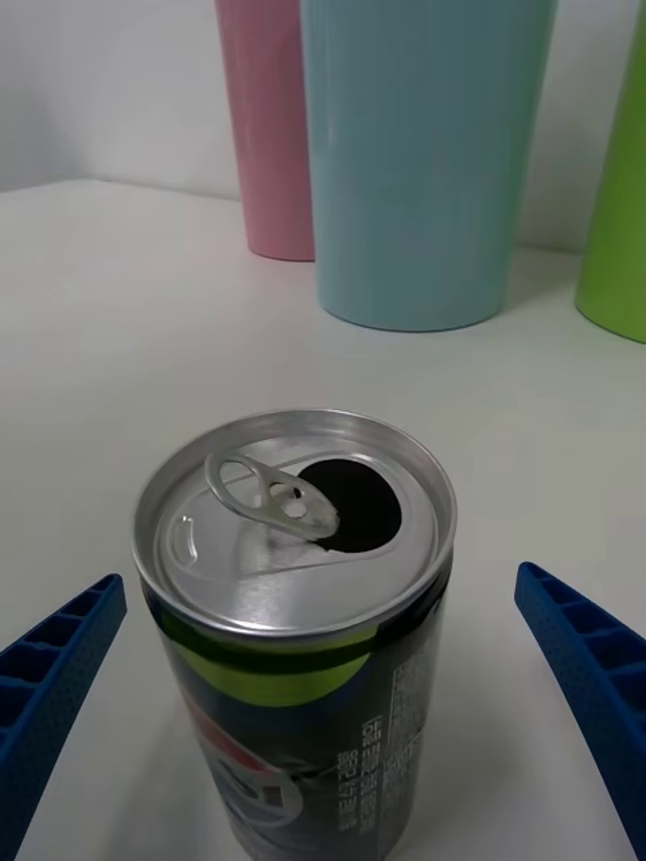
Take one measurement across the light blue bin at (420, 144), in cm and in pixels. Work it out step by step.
True span ≈ 13.9 cm
Edges: (311, 165), (525, 165)
Span in the image = 525 - 311 = 214 px
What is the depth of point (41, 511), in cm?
23.5
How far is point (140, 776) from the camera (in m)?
0.145
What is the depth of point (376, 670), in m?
0.073
